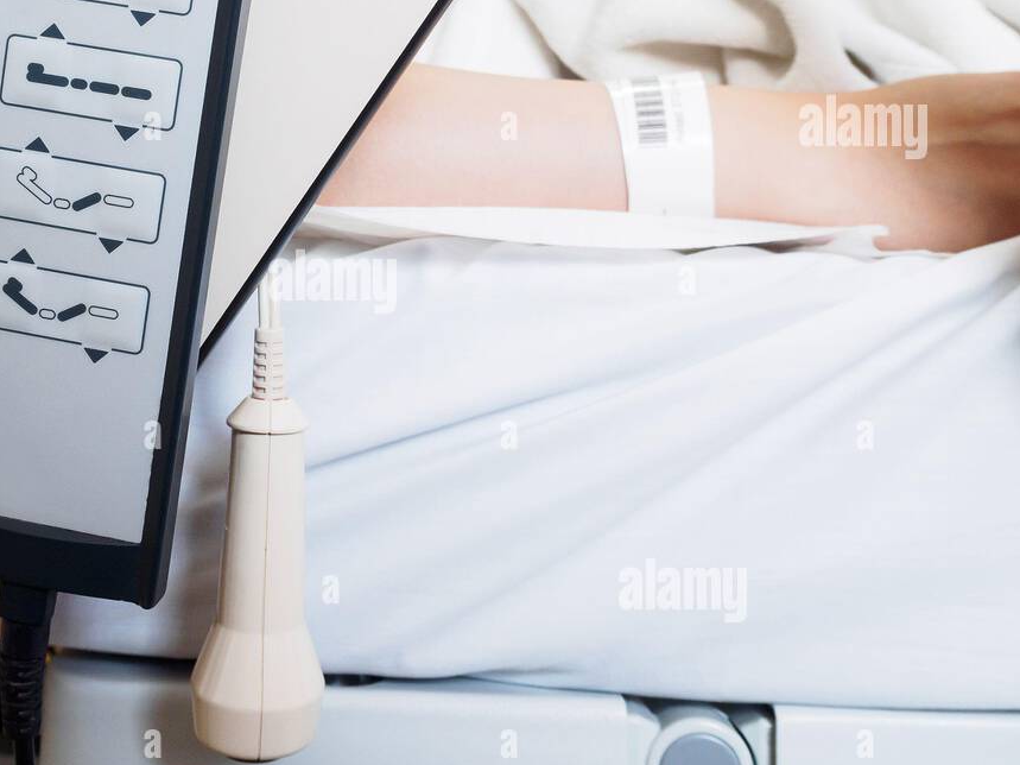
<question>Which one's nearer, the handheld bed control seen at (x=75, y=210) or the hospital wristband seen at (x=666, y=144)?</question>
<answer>handheld bed control</answer>
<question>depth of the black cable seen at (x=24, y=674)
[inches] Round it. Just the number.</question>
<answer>15</answer>
